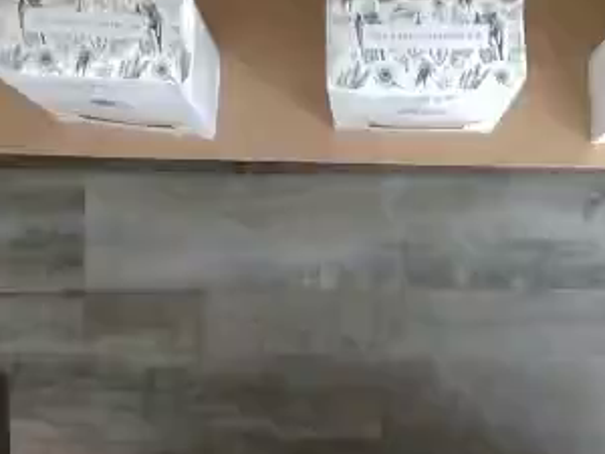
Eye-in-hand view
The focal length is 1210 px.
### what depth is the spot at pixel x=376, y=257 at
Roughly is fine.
approximately 100 centimeters

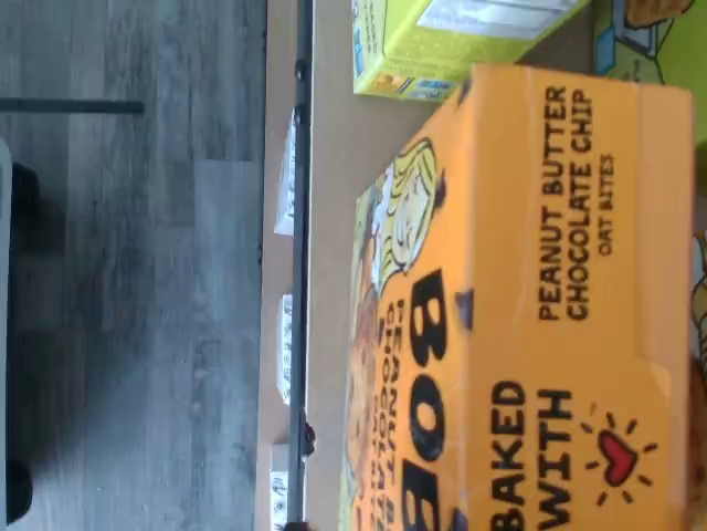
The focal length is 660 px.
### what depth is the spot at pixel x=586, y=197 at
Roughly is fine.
approximately 13 centimeters

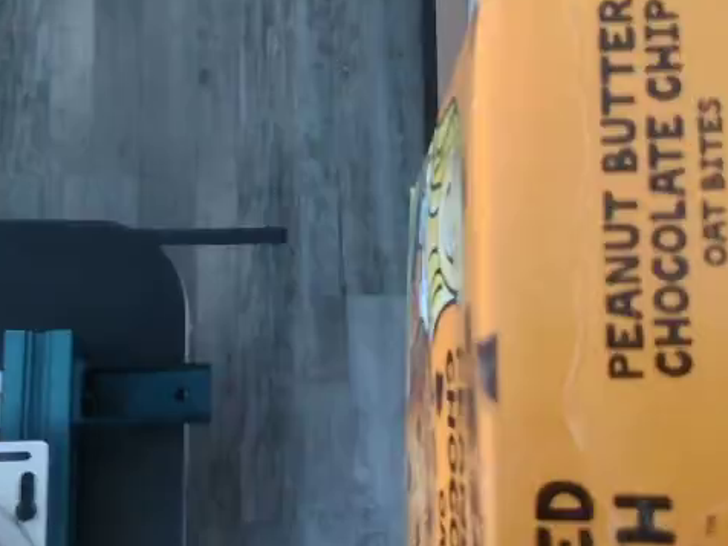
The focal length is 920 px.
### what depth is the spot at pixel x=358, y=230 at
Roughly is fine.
approximately 109 centimeters

